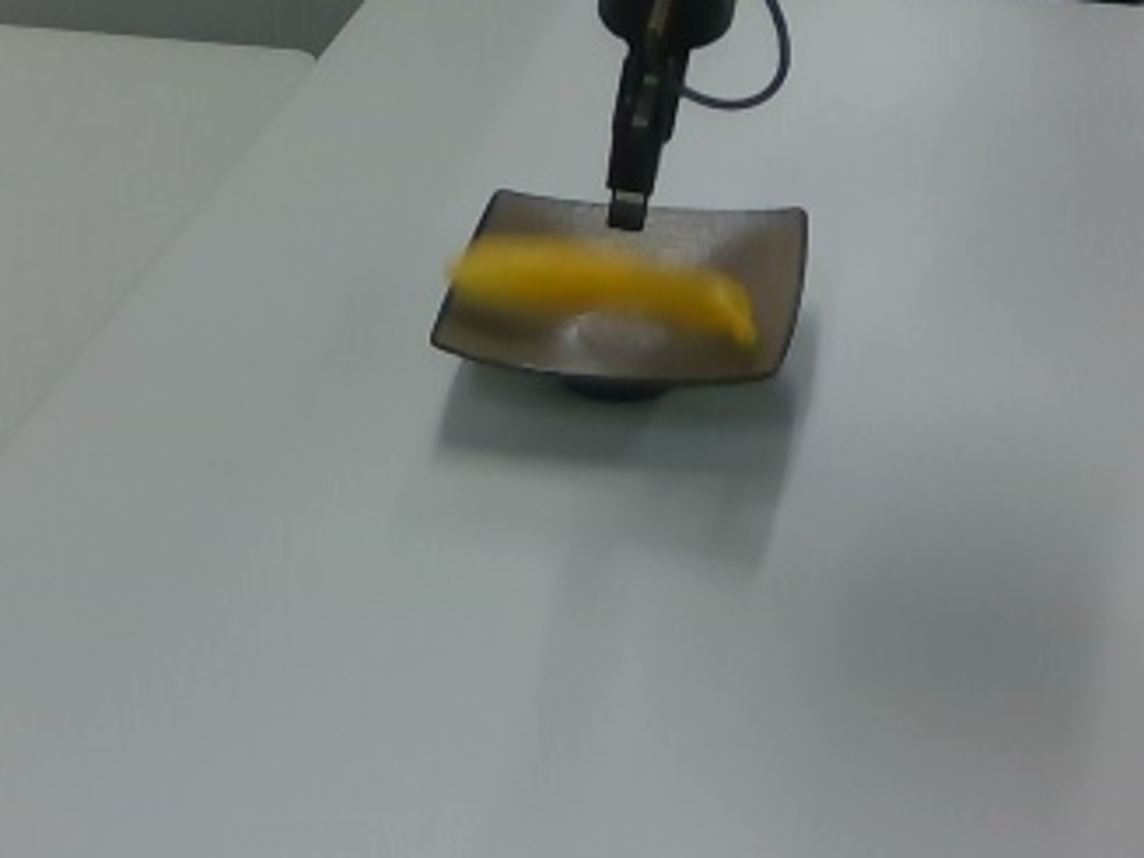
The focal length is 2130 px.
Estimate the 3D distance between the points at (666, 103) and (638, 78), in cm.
3.0
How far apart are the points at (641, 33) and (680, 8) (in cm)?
2.6
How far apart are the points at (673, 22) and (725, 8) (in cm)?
3.1
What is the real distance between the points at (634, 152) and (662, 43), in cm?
6.0
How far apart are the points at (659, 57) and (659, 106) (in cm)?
3.5
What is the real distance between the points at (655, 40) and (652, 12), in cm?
1.7
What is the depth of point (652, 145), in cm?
116.9
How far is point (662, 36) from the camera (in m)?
1.151
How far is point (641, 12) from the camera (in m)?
1.146
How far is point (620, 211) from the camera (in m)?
1.241
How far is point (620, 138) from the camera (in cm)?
117.1
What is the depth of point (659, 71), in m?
1.167
